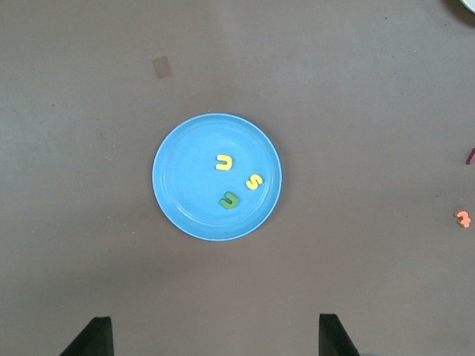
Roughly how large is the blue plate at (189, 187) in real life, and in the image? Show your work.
True size: about 19.8 cm
Opposite edges: (152, 177), (281, 177)
Size in the image = 281 - 152 = 129 px
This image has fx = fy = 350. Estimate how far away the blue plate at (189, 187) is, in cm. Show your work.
Depth = focal length * true size / size in the image = 350 * 19.8 / 129 = 53.7 cm
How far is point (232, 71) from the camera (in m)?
0.530
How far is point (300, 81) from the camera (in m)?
0.536
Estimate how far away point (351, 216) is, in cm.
57.9
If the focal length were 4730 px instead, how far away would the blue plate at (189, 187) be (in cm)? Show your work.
Depth = focal length * true size / size in the image = 4730 * 19.8 / 129 = 726.0 cm
